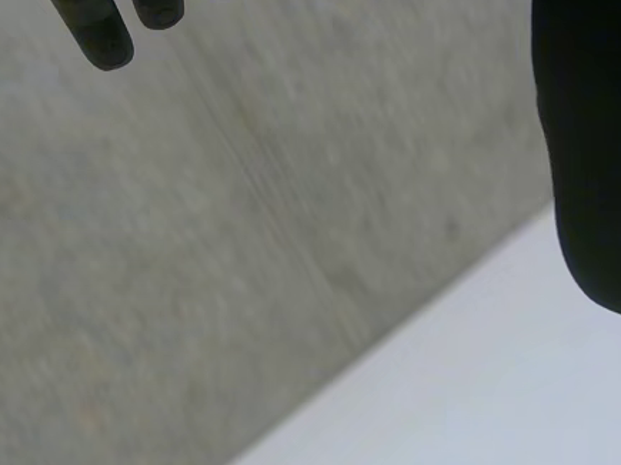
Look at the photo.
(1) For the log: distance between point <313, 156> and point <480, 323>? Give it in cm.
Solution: 30 cm
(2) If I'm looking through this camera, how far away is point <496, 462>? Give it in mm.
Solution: 477 mm
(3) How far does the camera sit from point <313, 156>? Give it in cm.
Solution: 73 cm
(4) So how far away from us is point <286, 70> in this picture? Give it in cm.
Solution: 72 cm
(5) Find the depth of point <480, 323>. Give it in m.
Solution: 0.68 m
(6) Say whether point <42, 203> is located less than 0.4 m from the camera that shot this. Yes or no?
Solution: No
